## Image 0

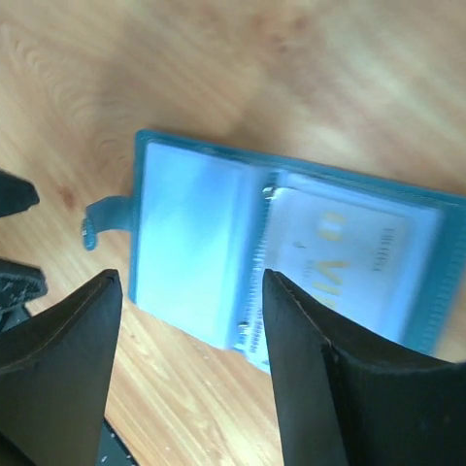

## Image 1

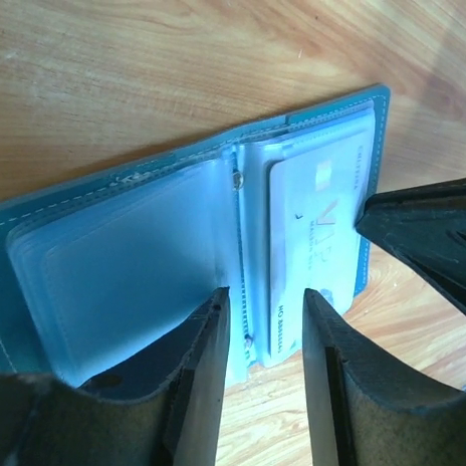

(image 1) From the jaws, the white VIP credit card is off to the right as seen in the photo.
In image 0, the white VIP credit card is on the right.
